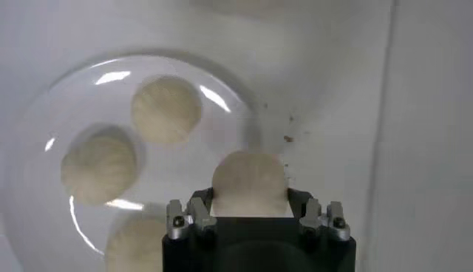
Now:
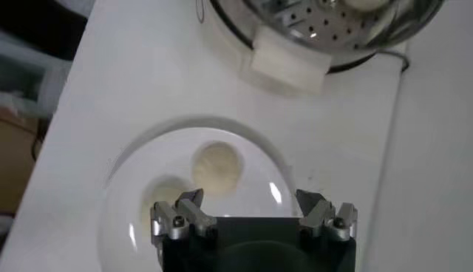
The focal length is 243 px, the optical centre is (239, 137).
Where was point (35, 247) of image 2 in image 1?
out of view
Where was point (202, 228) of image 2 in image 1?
on the gripper
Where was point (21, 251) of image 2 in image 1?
out of view
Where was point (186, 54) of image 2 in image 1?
out of view
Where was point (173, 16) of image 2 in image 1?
out of view
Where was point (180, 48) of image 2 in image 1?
out of view
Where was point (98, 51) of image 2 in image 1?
out of view
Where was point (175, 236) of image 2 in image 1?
on the gripper
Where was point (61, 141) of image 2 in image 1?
out of view
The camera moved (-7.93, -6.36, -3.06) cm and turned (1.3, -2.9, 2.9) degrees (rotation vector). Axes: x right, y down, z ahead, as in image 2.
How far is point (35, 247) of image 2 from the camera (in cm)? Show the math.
Same point in image 1: out of view, so can't triangulate
Depth ≈ 35.2 cm
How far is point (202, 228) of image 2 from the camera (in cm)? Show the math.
Same point in image 1: it moves with the camera, so can't triangulate
Depth ≈ 14.7 cm
